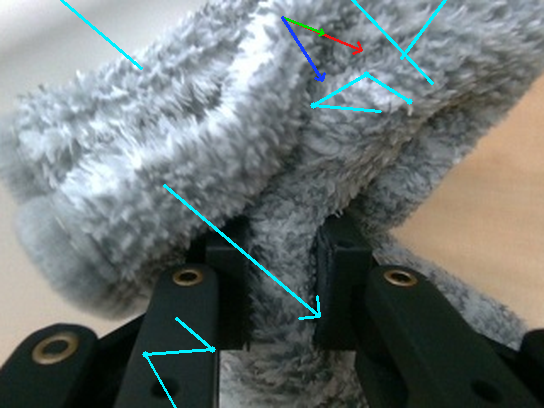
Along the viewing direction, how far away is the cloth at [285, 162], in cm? 8.3
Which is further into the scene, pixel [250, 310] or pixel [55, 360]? pixel [250, 310]
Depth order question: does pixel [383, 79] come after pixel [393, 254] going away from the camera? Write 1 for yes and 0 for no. 0
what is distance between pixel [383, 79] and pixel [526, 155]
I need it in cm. 17.8
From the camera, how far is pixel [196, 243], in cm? 8.1
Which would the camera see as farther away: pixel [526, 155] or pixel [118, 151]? pixel [526, 155]
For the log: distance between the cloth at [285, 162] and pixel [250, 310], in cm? 3.4
